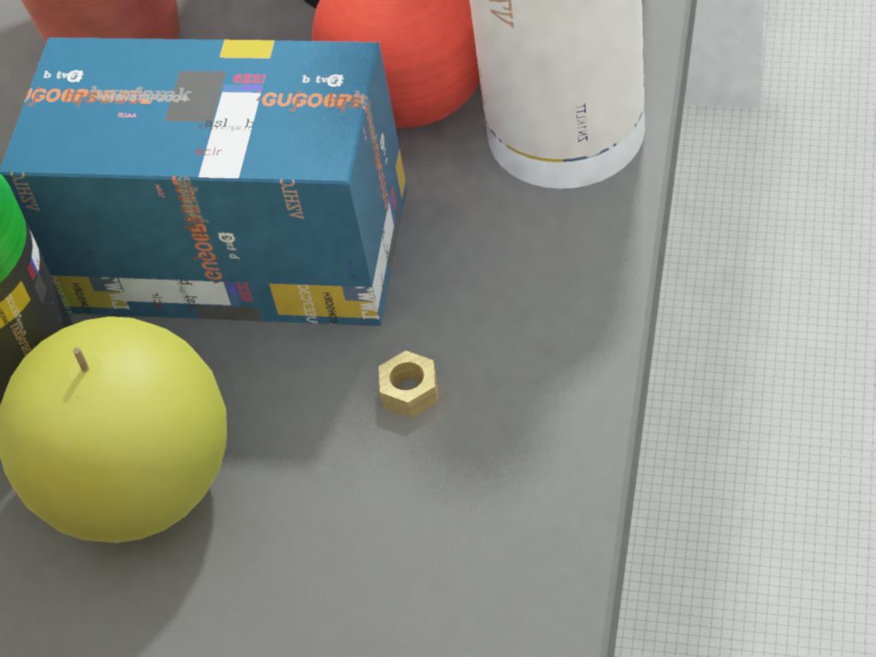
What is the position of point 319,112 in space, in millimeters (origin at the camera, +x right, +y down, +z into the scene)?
(-40, -73, 605)

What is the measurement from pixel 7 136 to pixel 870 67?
3.627ft

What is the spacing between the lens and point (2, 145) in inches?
28.52

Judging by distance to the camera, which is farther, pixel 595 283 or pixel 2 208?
pixel 595 283

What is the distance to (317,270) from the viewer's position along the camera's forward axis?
24.59 inches

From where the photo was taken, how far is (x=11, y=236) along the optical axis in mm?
571

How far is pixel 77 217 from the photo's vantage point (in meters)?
0.62

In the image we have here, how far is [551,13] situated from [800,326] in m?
0.93

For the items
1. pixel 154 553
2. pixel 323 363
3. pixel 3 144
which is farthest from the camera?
pixel 3 144

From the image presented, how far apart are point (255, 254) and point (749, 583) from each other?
0.82 m

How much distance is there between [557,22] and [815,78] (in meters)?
1.10

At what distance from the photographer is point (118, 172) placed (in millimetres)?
598

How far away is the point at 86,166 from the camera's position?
0.60 meters

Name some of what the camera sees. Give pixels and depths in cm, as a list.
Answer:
- nut [405, 371]: 62.8 cm

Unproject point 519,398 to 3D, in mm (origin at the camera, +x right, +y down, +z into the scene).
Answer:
(29, 24, 621)

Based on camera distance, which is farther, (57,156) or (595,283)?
(595,283)

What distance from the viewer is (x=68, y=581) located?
597mm

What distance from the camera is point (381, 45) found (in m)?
0.66
